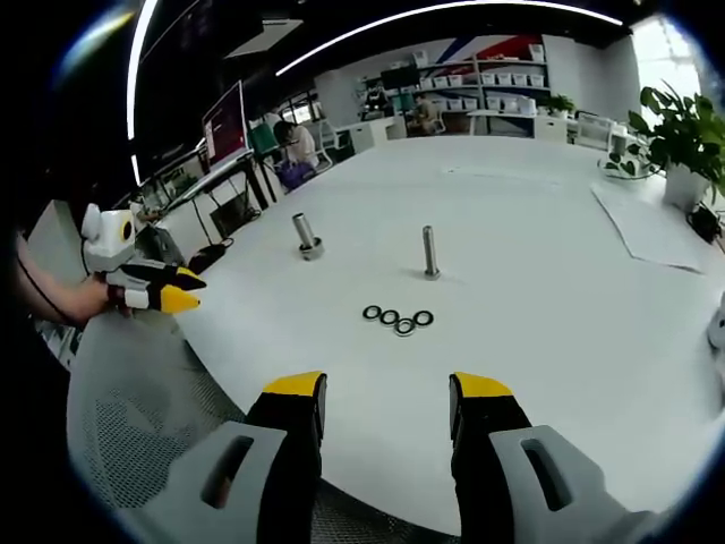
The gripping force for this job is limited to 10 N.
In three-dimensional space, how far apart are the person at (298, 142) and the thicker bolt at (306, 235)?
242.9 cm.
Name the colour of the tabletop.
The tabletop is white.
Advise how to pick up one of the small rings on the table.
Close the fingertips gently around its outer edge, keeping them low to the table and clear of the neighbouring rings.
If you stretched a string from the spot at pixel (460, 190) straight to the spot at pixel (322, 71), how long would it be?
615.6 cm.
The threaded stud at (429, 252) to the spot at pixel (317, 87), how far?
623.6 cm.
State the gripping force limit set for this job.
10 N
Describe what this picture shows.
A gripper with two fingers faces a white table holding two metal bolts and a small group of rings, with people and shelves in the room behind.
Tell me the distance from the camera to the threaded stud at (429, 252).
23.9 cm.
